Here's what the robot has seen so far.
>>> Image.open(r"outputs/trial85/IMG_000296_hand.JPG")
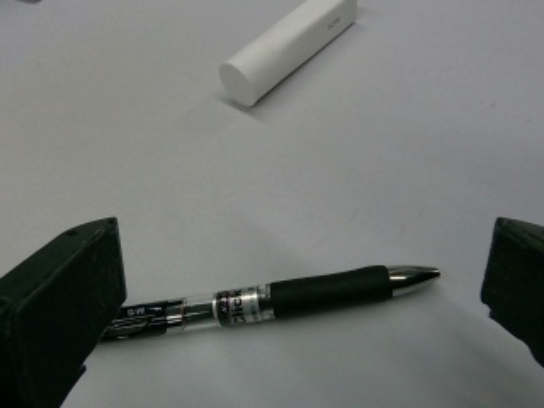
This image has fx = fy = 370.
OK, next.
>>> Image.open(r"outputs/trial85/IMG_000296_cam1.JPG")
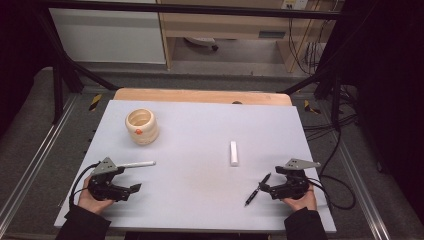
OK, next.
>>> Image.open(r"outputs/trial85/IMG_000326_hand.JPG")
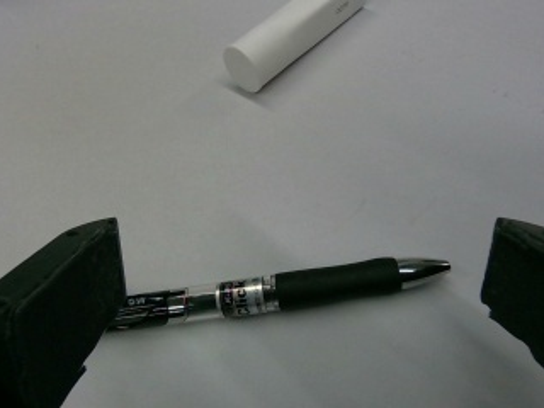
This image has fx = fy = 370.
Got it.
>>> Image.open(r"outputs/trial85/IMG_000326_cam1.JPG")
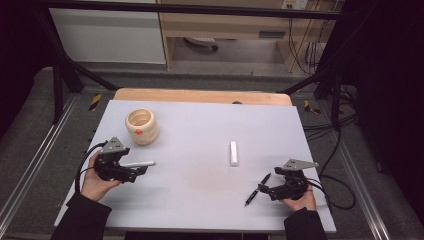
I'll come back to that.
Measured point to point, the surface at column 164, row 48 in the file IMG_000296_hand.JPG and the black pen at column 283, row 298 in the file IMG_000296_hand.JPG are 8 inches apart.
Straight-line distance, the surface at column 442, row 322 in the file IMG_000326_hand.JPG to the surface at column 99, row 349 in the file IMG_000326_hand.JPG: 4 inches.
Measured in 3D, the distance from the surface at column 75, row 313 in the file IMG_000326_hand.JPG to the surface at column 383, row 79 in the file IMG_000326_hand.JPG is 6 inches.
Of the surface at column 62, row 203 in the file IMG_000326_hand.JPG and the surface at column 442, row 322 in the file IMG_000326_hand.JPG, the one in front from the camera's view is the surface at column 442, row 322 in the file IMG_000326_hand.JPG.
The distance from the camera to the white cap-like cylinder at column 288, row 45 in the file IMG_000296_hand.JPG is 7 inches.
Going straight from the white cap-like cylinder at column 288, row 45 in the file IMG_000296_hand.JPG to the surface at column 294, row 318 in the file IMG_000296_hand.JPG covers 5 inches.
